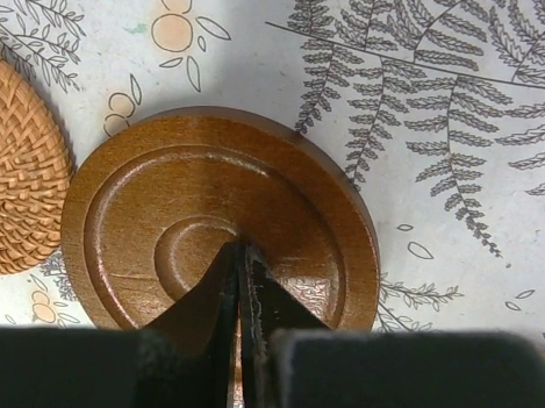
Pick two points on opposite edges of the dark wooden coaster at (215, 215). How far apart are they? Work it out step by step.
True size ≈ 10.2 cm
Edge pixels: (63, 218), (370, 220)
Apparent size = √((370 - 63)² + (220 - 218)²) = 307 px
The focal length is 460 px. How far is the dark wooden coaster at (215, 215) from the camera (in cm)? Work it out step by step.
Distance from the camera = focal length × true size / apparent size = 460 × 10.2 / 307 = 15.3 cm
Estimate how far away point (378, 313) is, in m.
0.153
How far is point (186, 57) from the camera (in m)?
0.134
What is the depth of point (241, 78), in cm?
13.3
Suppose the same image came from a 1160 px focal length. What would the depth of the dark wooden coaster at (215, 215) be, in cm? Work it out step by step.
Distance from the camera = focal length × true size / apparent size = 1160 × 10.2 / 307 = 38.5 cm
